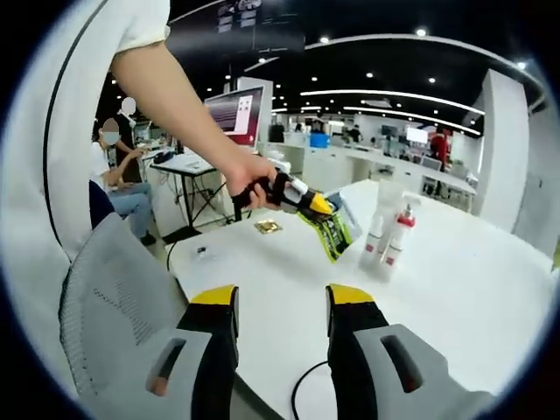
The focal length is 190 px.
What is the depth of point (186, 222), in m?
1.74
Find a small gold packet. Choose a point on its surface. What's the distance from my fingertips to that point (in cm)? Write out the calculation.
Where the fingertips would meet: pixel (297, 282), depth ≈ 12.8 cm
Small gold packet: pixel (265, 227), depth ≈ 51.4 cm
Forward = object depth - fingertip depth = 51.4 - 12.8 = 38.6 cm
Right of the fingertips ≈ -5.7 cm
Down from the fingertips ≈ 0.1 cm
Distance = √(forward² + right² + down²) = √(38.6² + (-5.7)² + 0.1²) = 39.0 cm
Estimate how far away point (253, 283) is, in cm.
31.6
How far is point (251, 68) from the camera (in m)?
3.50
